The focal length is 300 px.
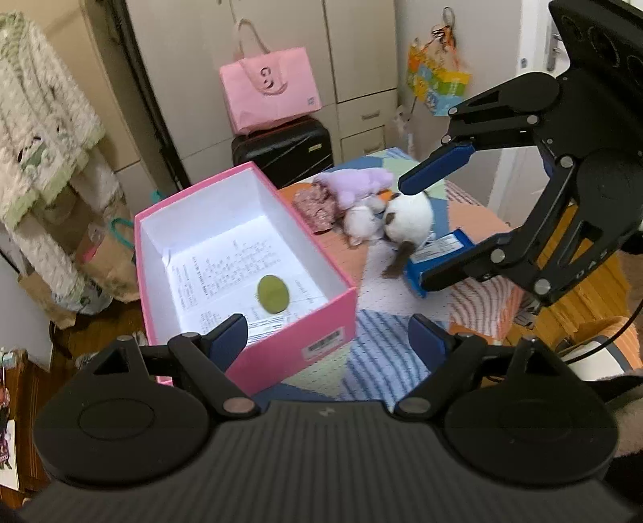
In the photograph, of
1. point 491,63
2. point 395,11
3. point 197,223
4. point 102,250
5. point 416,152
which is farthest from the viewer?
point 416,152

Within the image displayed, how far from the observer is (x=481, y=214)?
0.46 m

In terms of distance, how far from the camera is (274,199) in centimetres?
39.7

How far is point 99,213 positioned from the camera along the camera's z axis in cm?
95.4

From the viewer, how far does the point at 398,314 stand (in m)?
0.36

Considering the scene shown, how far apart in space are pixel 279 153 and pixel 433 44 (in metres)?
0.70

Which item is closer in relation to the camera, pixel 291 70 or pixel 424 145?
pixel 291 70

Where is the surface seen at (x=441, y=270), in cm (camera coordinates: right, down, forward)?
(6.2, 1.2, 15.0)

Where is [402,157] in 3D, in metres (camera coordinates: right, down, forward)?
(0.164, -0.191, 0.598)

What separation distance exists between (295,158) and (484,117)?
0.91m

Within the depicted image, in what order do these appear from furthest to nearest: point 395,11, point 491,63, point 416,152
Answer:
point 416,152, point 395,11, point 491,63

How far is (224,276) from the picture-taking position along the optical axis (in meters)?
0.43

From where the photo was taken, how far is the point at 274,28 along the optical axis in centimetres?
85.5

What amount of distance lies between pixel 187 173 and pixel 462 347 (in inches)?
47.33

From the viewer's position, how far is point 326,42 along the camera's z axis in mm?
976

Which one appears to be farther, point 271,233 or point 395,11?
point 395,11

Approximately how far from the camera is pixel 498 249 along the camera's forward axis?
0.394 ft

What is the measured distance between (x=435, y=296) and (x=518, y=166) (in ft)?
2.94

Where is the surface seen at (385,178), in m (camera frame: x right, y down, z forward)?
(0.091, -0.104, 0.438)

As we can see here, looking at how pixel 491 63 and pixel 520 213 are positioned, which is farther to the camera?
pixel 520 213

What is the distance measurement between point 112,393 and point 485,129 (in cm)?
21.0

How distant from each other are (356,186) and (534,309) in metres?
0.42

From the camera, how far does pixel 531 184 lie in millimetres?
1020
